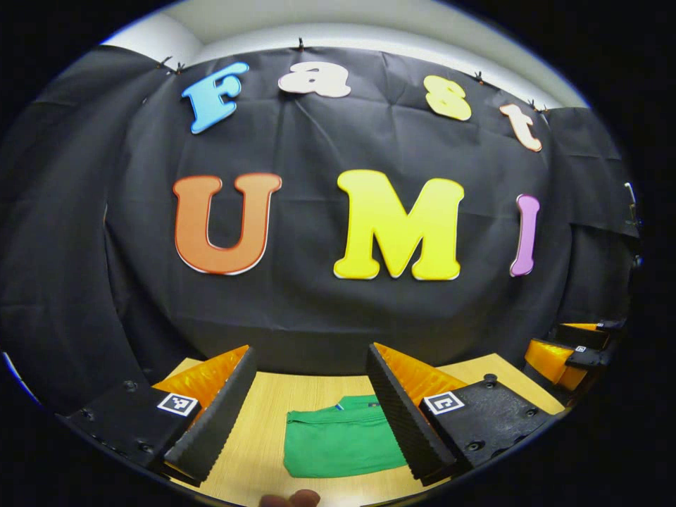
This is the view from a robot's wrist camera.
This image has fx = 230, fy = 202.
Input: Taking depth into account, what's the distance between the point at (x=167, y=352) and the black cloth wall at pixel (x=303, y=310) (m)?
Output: Looks like 0.499 m.
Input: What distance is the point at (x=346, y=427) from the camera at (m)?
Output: The depth is 0.351 m.
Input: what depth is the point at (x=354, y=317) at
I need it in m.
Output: Approximately 0.542 m.
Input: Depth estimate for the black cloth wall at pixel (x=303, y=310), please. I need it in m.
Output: I'd estimate 0.533 m.
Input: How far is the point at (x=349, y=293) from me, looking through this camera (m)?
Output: 0.539 m from the camera.
